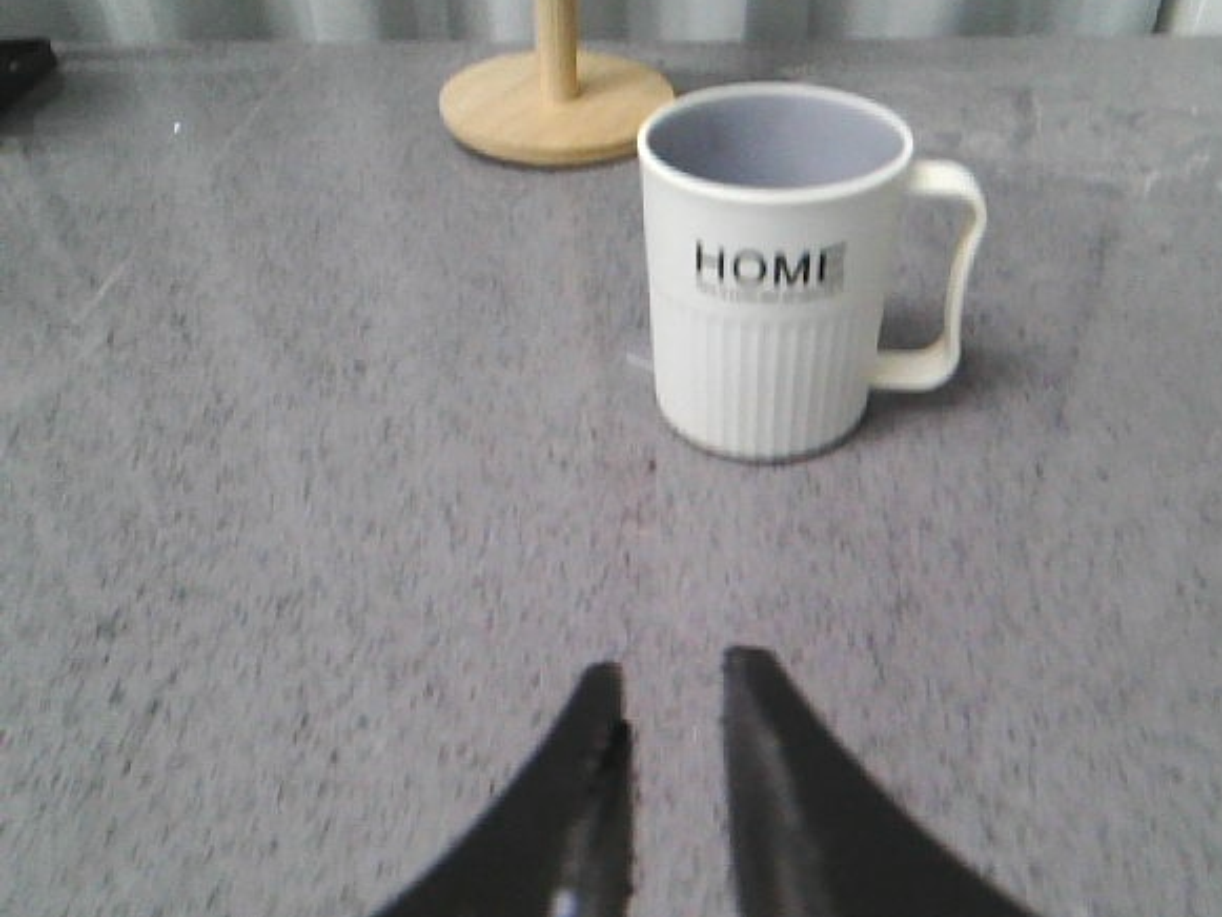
<question>Quick check: width of the cup at (760, 272)? Use millimeters.</question>
<answer>100mm.</answer>
<question>Tell me the distance from the camera to the cup at (760, 272). Use millimeters.</question>
<answer>283mm.</answer>
